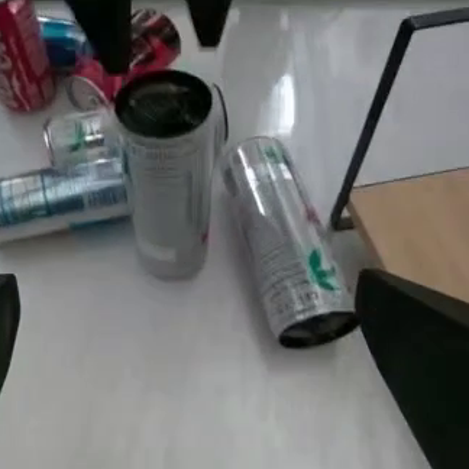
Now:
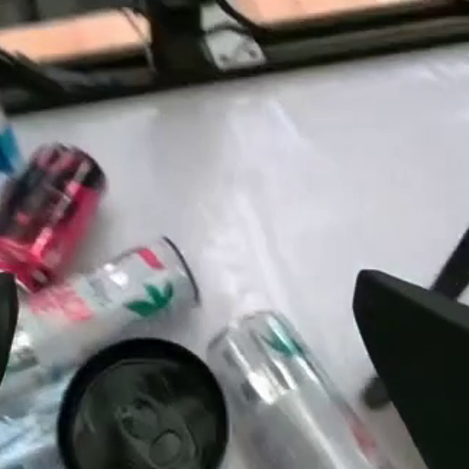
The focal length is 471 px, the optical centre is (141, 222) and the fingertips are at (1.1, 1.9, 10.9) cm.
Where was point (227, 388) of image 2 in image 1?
[230, 179]
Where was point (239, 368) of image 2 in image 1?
[241, 165]
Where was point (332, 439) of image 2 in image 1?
[290, 209]
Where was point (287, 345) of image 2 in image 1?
[278, 156]
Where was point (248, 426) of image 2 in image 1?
[237, 202]
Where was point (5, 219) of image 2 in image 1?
[100, 52]
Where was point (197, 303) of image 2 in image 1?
[225, 139]
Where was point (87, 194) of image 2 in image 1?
[165, 51]
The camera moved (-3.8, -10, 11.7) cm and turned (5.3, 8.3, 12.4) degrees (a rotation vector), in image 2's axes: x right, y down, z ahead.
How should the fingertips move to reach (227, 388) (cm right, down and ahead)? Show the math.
In image 1: (230, 179)
Lens distortion: small
Corrected for the turn = (230, 179) rotated by (-5.3, -8.3, -12.4) degrees = (155, 212)
Parallax in y = 212 - 388 = -176 px
Pixels from centre = 212 - 222 = -10 px
Depth = (focal length * move down - pixels from centre * move ahead) / parallax = (471 * (-10) - (-10) * 11.7) / (-176) = (-4710 - (-117)) / (-176) = -4593 / (-176) = 26.1 cm
Right of the camera = (x - centre x) * depth / focal length = (227 - 141) * 26.1 / 471 = 4.8 cm
Down from the camera = (y - centre y) * depth / focal length = (388 - 222) * 26.1 / 471 = 9.2 cm
Offset = (right, down, depth) - fingertips = (4.8, 9.2, 26.1) - (1.1, 1.9, 10.9) = (3.7, 7.3, 15.2) cm
Between the fingers? no
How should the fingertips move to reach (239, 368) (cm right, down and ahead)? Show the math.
In image 1: (241, 165)
Lens distortion: small
Corrected for the turn = (241, 165) rotated by (-5.3, -8.3, -12.4) degrees = (162, 197)
Parallax in y = 197 - 368 = -171 px
Pixels from centre = 197 - 222 = -25 px
Depth = (focal length * move down - pixels from centre * move ahead) / parallax = (471 * (-10) - (-25) * 11.7) / (-171) = (-4710 - (-292.5)) / (-171) = -4417.5 / (-171) = 25.8 cm
Right of the camera = (x - centre x) * depth / focal length = (239 - 141) * 25.8 / 471 = 5.4 cm
Down from the camera = (y - centre y) * depth / focal length = (368 - 222) * 25.8 / 471 = 8.0 cm
Offset = (right, down, depth) - fingertips = (5.4, 8.0, 25.8) - (1.1, 1.9, 10.9) = (4.3, 6.1, 14.9) cm
Between the fingers? no
